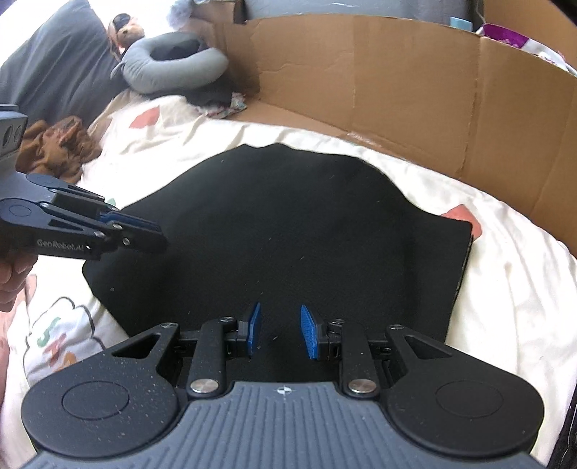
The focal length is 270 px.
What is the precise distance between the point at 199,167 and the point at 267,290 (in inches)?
8.33

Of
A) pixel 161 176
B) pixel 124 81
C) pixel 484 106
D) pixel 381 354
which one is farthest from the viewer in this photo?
pixel 124 81

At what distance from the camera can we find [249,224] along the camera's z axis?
0.792 feet

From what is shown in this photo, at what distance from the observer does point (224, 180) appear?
0.29 m

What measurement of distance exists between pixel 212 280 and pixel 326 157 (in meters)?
0.17

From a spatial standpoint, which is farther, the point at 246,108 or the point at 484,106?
the point at 246,108

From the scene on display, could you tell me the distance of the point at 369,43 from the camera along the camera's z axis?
302 mm

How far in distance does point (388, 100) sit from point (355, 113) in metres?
0.08

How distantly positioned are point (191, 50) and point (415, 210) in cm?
68.0

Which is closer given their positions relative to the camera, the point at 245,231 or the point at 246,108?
the point at 245,231

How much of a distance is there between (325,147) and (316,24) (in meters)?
0.24

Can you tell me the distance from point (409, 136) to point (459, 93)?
4.51 inches

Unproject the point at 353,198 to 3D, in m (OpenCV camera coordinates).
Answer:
(0.061, -0.044, 0.238)

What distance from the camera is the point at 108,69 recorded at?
18.23 inches

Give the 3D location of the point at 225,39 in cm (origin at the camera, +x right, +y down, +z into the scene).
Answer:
(-15.5, -52.1, 51.7)

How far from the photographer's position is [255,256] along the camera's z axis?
22.0cm

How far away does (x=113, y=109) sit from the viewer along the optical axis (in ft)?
1.68

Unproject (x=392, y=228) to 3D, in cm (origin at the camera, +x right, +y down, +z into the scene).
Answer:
(9.2, -1.6, 22.1)

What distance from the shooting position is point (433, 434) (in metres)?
0.04

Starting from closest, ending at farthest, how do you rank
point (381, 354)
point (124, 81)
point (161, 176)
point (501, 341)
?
point (381, 354), point (501, 341), point (161, 176), point (124, 81)

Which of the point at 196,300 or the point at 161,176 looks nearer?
the point at 196,300

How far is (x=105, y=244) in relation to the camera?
14.7 centimetres

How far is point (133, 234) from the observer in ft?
0.58
